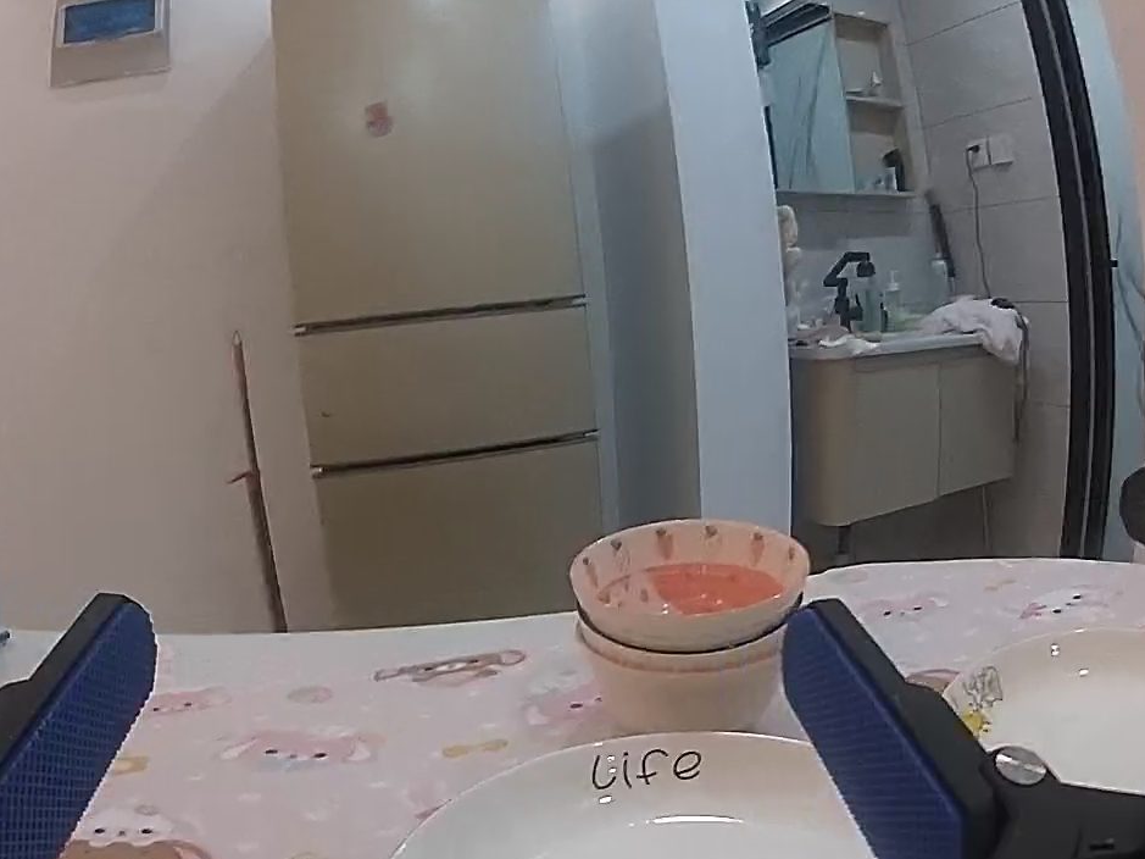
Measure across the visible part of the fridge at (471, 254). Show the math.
Real size ≈ 50.7 cm
Edges: (291, 273), (576, 243)
Size in pixels = √((576 − 291)² + (273 − 243)²) = 287 px
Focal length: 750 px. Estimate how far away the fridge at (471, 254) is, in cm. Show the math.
Depth = focal length × real size ÷ size in pixels = 750 × 50.7 ÷ 287 = 132.5 cm
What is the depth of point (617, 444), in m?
1.917
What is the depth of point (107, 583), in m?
1.673
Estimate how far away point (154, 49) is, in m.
1.623
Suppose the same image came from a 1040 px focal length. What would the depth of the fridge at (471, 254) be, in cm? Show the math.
Depth = focal length × real size ÷ size in pixels = 1040 × 50.7 ÷ 287 = 183.7 cm
